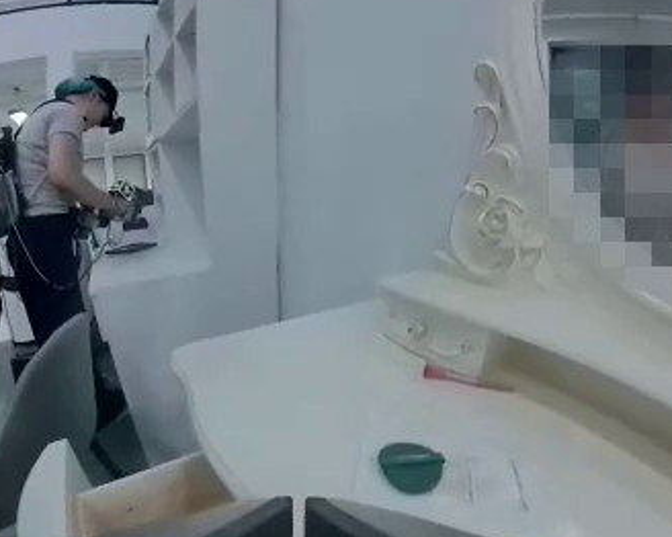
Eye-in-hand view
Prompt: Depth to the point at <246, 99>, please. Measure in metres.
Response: Approximately 0.903 m.

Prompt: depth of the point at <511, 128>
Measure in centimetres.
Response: Approximately 40.9 cm.

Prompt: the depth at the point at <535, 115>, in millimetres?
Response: Approximately 377 mm.

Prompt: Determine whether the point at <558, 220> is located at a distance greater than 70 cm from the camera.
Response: No.

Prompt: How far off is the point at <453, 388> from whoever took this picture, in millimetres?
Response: Approximately 351 mm.

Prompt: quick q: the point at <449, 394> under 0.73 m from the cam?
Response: Yes.

